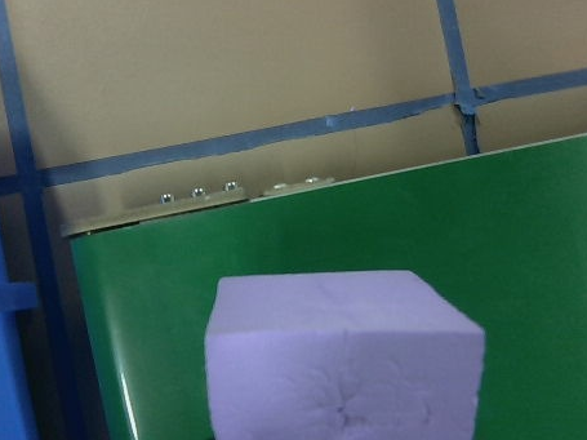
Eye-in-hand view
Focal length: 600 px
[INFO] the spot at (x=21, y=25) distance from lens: 326 mm.
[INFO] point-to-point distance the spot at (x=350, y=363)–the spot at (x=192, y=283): 133 mm.
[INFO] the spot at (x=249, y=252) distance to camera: 253 mm.
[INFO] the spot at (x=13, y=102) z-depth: 322 mm.
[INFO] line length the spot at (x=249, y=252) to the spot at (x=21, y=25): 189 mm.
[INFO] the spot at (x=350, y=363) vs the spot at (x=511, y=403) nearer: The spot at (x=350, y=363).
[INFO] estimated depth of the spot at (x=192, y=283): 250 mm.
